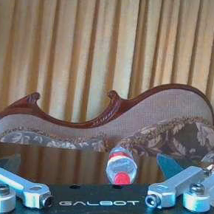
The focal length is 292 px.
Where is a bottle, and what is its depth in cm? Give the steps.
Location: (119, 167)
Opposite edges: (106, 163), (137, 169)
Size in pixels = √((137 − 106)² + (169 − 163)²) = 32 px
Actual size ≈ 7.2 cm
Distance = focal length × actual size / size in pixels = 292 × 7.2 / 32 = 65.7 cm
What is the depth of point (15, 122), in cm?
199.7
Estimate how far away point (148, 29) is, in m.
2.704
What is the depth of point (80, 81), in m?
2.640
